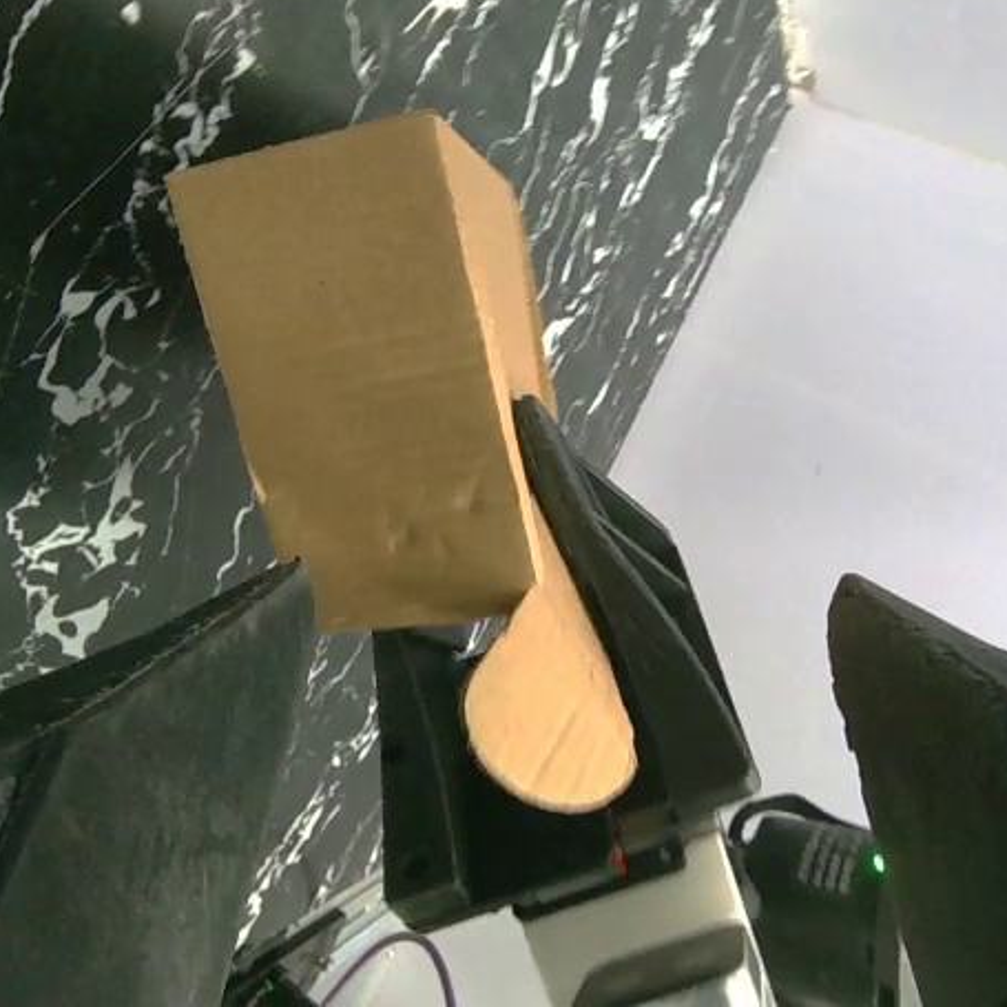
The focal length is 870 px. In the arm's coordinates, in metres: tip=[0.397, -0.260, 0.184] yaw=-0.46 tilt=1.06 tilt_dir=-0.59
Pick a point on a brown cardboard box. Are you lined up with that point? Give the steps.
Brown cardboard box: pixel (359, 255)
Where the gripper would land if it went straight down: (324, 465)
Gap right in the picture: about 0.027 m
Gap up in the picture: about 0.028 m
Picture right, in the arm's axes = (cos(yaw), sin(yaw)) = (cos(-0.46), sin(-0.46)) = (0.896, -0.444)
Picture up, in the arm's axes = (-sin(yaw), cos(yaw)) = (0.444, 0.896)
Move = gap right * picture right + gap up * picture up = 0.027 * (0.896, -0.444) + 0.028 * (0.444, 0.896) = (0.037, 0.013) m
Goal = tip + move = (0.397, -0.260) + (0.037, 0.013) = (0.434, -0.247) m
Distance to move = sqrt(0.037^2 + 0.013^2) = 0.039 m
Lined up (within 0.02 m)? 0.039 >= 0.02, so no
